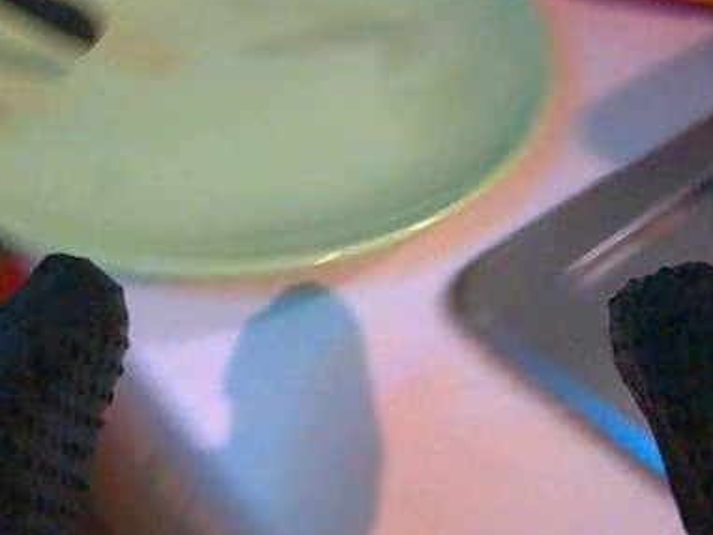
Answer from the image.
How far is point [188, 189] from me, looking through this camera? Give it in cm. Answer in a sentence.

Along the camera's viewing axis, point [188, 189] is 21.3 centimetres out.

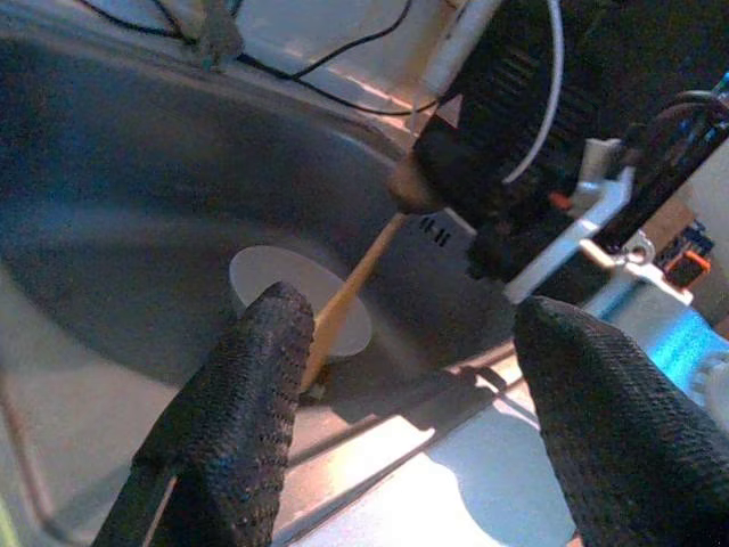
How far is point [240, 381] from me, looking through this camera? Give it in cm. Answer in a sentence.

Along the camera's viewing axis, point [240, 381] is 6.7 centimetres out.

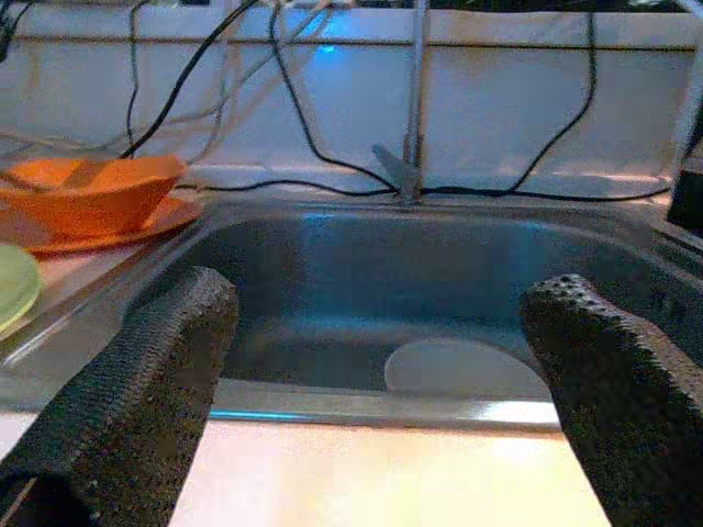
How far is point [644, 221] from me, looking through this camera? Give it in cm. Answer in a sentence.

Along the camera's viewing axis, point [644, 221] is 51.8 centimetres out.

